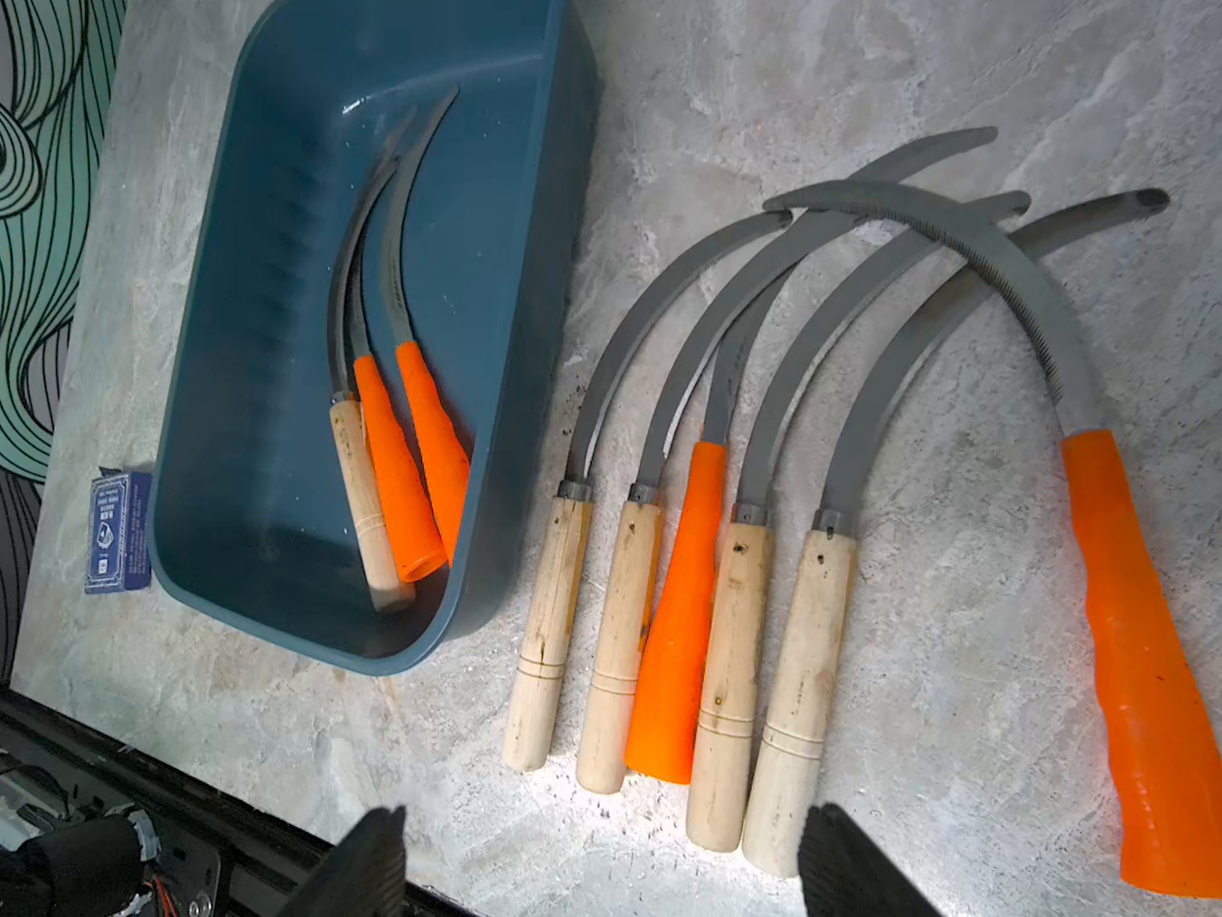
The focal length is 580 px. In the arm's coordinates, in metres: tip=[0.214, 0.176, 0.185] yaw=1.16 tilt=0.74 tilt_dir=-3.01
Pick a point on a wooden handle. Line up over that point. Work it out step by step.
Wooden handle: at (807, 666)
Where the gripper would land: (759, 699)
Offset right in the image ≈ 0.020 m
Offset up in the image ≈ 0.013 m
Image right, in the arm's axes = (cos(yaw), sin(yaw)) = (cos(1.16), sin(1.16)) = (0.399, 0.917)
Image up, in the arm's axes = (-sin(yaw), cos(yaw)) = (-0.917, 0.399)
Move = offset right × image right + offset up × image up = 0.020 × (0.399, 0.917) + 0.013 × (-0.917, 0.399) = (-0.004, 0.024) m
Goal = tip + move = (0.214, 0.176) + (-0.004, 0.024) = (0.210, 0.200) m
Distance to move = √((-0.004)² + 0.024²) = 0.024 m
Lined up already (within 0.02 m)? 0.024 ≥ 0.02, so no
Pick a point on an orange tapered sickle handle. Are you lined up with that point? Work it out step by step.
Orange tapered sickle handle: at (418, 548)
Where the gripper would land: (759, 699)
Offset right in the image ≈ -0.177 m
Offset up in the image ≈ 0.063 m
Image right, in the arm's axes = (cos(yaw), sin(yaw)) = (cos(1.16), sin(1.16)) = (0.399, 0.917)
Image up, in the arm's axes = (-sin(yaw), cos(yaw)) = (-0.917, 0.399)
Move = offset right × image right + offset up × image up = -0.177 × (0.399, 0.917) + 0.063 × (-0.917, 0.399) = (-0.128, -0.137) m
Goal = tip + move = (0.214, 0.176) + (-0.128, -0.137) = (0.086, 0.039) m
Distance to move = √((-0.128)² + (-0.137)²) = 0.187 m
Lined up (within 0.02 m)? 0.187 ≥ 0.02, so no
